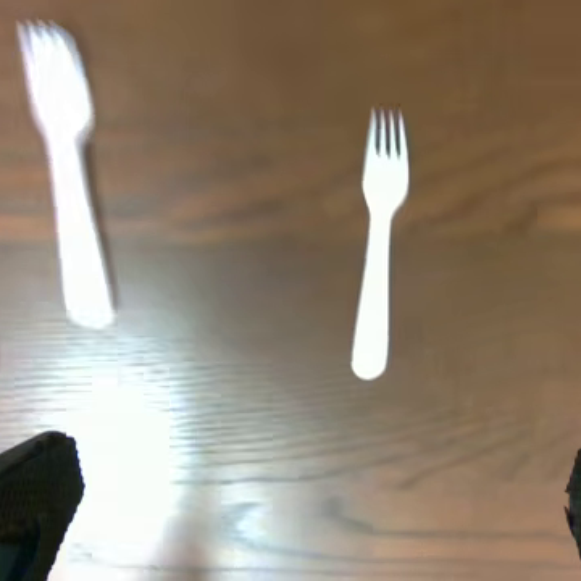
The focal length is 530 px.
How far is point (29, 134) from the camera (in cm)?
27.9
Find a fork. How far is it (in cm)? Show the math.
Position in the image: (386, 160)
Opposite edges: (373, 379), (389, 109)
Span in pixels = √((389 - 373)² + (379 - 109)²) = 270 px
Physical span ≈ 16.3 cm
Depth = focal length × physical span / span in pixels = 530 × 16.3 / 270 = 32.0 cm
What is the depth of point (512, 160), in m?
0.308
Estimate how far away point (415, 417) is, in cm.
34.7
